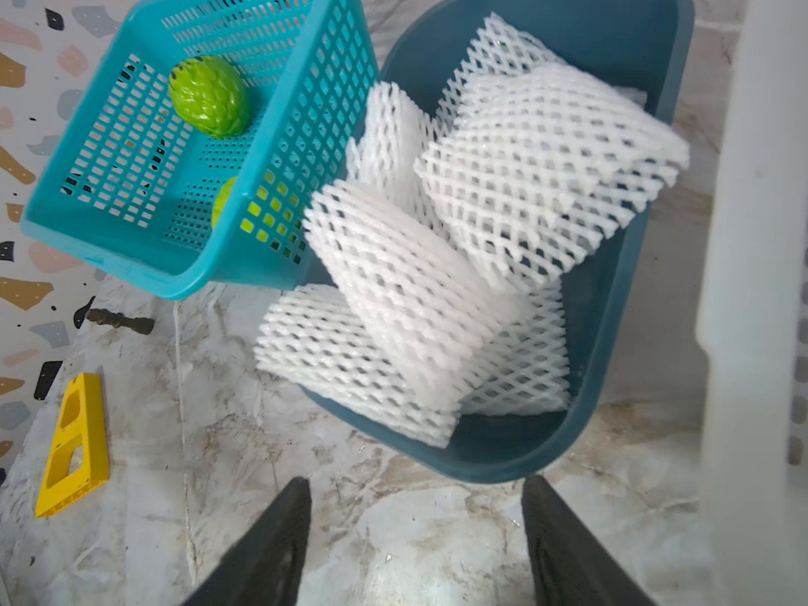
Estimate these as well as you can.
How far is the bare green custard apple at (207, 89) in front of your fingers, counting only the direction they point in inches? Answer in a sentence.
Answer: Ignoring sideways offset, the bare green custard apple at (207, 89) is ahead of the fingertips along the tool axis by 13.0 inches.
Left/right offset of the bare green custard apple at (207, 89) with respect to the end effector in inches? Answer in a sentence.
Answer: I need to move sideways to line up with the bare green custard apple at (207, 89), and the move is 8.5 inches to the left.
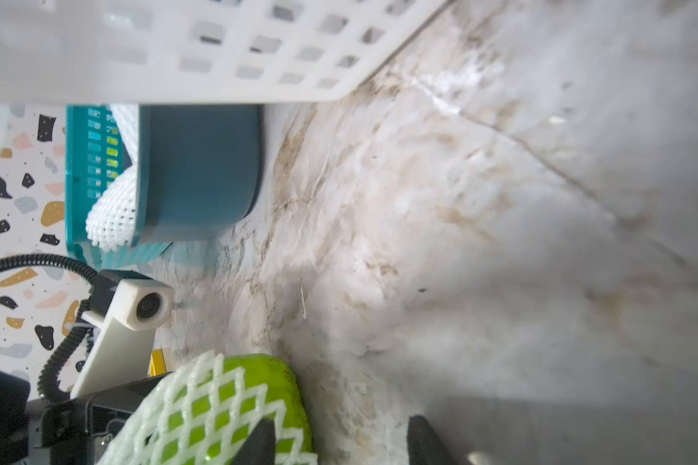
Left/right offset of the white basket at (19, 50) with respect to the end effector in inches? Answer in a sentence.
Answer: I need to move sideways to line up with the white basket at (19, 50), and the move is 2.3 inches to the left.
